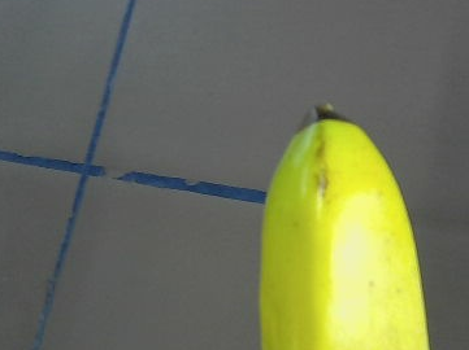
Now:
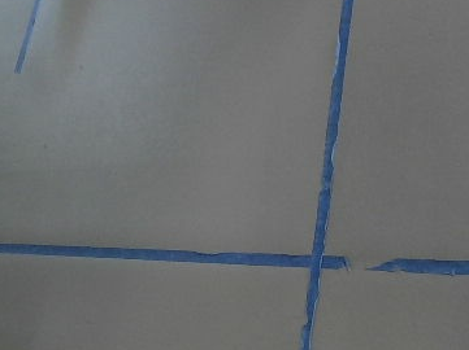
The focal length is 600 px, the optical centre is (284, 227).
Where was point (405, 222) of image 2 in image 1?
[143, 143]
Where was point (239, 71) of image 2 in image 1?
[69, 4]
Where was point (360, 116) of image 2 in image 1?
[135, 51]
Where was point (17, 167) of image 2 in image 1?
out of view
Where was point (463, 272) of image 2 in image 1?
[168, 187]
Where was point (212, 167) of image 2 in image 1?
[38, 86]
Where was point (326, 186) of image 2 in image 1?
[103, 108]
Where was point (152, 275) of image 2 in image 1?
out of view
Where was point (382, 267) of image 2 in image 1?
[123, 178]
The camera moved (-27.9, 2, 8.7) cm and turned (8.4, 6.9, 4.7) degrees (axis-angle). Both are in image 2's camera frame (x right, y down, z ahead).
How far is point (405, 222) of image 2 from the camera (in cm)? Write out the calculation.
In image 1: (143, 143)
Lens distortion: small
Without the rotation = (143, 143) rotated by (-8.4, -6.9, -4.7) degrees = (63, 245)
Shift in x = 63 - 405 = -342 px
Pixels from centre = 63 - 284 = -221 px
Depth = (focal length · move right - pixels from centre · move ahead) / shift = (600 · (-27.9) - (-221) · 8.7) / (-342) = (-16740 - (-1922.7)) / (-342) = -14817.3 / (-342) = 43.3 cm
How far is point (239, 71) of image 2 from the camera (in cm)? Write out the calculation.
In image 1: (69, 4)
Lens distortion: small
Without the rotation = (69, 4) rotated by (-8.4, -6.9, -4.7) degrees = (-20, 112)
Shift in x = -20 - 239 = -259 px
Pixels from centre = -20 - 284 = -304 px
Depth = (focal length · move right - pixels from centre · move ahead) / shift = (600 · (-27.9) - (-304) · 8.7) / (-259) = (-16740 - (-2644.8)) / (-259) = -14095.2 / (-259) = 54.4 cm
